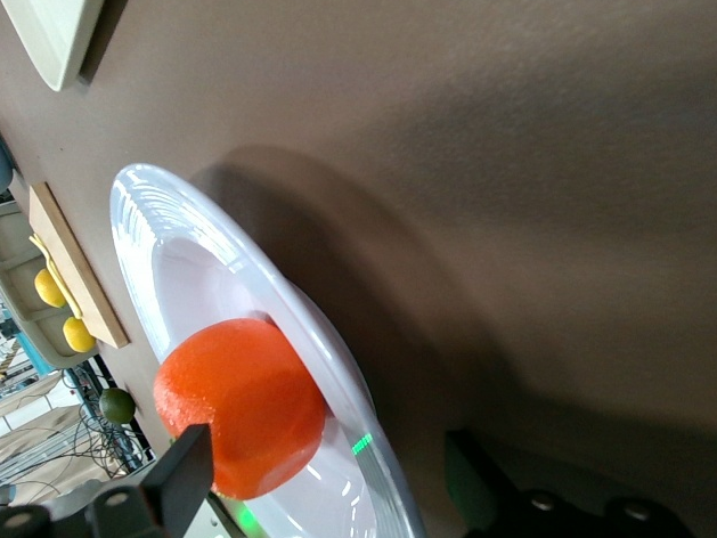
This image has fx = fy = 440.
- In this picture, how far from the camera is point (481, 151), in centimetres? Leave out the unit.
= 10.0
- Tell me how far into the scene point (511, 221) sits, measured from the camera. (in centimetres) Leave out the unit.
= 10.1
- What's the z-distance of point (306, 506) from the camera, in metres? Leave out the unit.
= 0.233
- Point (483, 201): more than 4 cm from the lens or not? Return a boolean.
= True
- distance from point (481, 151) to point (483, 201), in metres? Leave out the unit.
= 0.012
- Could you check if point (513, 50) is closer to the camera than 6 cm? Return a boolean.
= False
